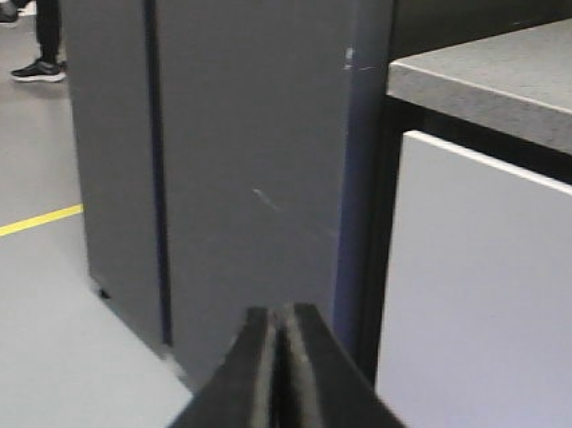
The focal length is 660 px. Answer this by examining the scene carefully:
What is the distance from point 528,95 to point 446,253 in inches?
7.95

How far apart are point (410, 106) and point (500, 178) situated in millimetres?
156

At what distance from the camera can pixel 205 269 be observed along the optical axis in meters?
1.242

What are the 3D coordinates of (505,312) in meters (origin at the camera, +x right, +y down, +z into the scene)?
(0.233, 0.104, 0.715)

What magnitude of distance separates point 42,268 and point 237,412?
6.347 feet

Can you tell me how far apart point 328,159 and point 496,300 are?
28.5 cm

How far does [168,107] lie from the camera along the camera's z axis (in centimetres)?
118.9

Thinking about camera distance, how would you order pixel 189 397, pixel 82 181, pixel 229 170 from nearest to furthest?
1. pixel 229 170
2. pixel 189 397
3. pixel 82 181

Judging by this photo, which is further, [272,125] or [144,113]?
[144,113]

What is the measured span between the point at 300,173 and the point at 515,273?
34.8 cm

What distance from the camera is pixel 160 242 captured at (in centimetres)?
137.0

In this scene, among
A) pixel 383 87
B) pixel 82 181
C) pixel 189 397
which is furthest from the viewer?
pixel 82 181

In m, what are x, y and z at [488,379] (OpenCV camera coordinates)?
(0.227, 0.186, 0.762)

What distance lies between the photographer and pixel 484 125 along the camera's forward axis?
67.5 centimetres

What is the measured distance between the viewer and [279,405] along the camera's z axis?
9.8 cm

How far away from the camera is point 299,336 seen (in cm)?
10.3

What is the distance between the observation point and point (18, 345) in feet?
5.198

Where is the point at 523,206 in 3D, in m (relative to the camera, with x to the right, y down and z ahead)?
(0.234, -0.008, 0.660)

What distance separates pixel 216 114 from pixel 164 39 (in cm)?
18.4

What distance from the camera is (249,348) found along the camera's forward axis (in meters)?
0.100

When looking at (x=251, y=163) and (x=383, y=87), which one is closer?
(x=383, y=87)

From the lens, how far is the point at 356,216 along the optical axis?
887 millimetres

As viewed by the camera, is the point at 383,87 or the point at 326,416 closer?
the point at 326,416
